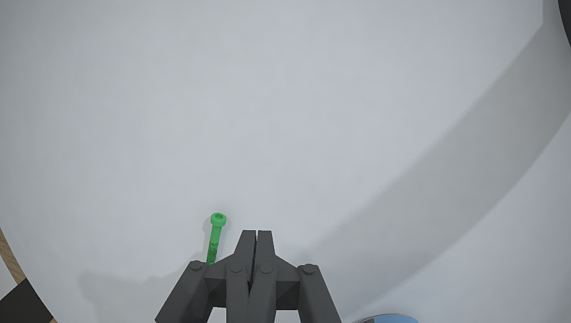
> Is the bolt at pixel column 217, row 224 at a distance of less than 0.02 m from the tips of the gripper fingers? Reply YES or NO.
NO
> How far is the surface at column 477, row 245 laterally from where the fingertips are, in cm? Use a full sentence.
The horizontal offset in the image from the tool tip to the surface at column 477, row 245 is 14.2 cm right.
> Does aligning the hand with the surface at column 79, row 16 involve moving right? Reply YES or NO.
NO
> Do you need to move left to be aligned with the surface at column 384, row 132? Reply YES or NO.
NO
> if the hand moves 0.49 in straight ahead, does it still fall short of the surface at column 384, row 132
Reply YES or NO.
YES
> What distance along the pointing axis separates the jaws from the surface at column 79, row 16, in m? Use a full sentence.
Moving straight along its axis, the tool tip reaches the level of the surface at column 79, row 16 after 0.066 m.
